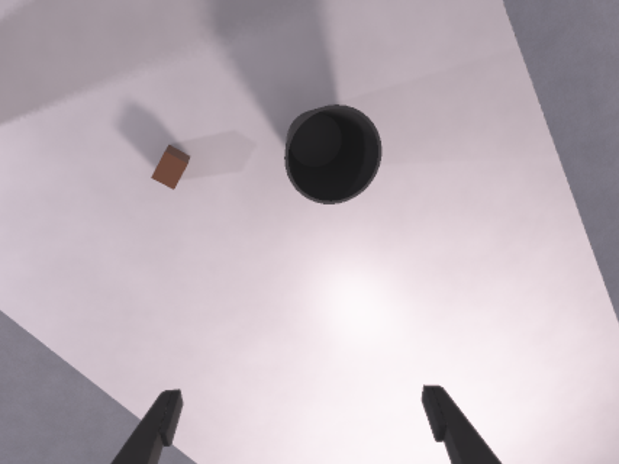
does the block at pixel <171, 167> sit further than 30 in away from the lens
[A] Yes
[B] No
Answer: [B] No
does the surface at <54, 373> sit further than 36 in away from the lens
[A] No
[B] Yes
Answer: [B] Yes
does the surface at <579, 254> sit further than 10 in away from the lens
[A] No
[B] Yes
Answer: [B] Yes
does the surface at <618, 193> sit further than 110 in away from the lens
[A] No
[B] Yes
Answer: [A] No
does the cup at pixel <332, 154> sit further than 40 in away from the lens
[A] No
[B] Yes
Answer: [A] No
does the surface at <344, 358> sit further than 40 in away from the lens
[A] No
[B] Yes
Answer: [A] No
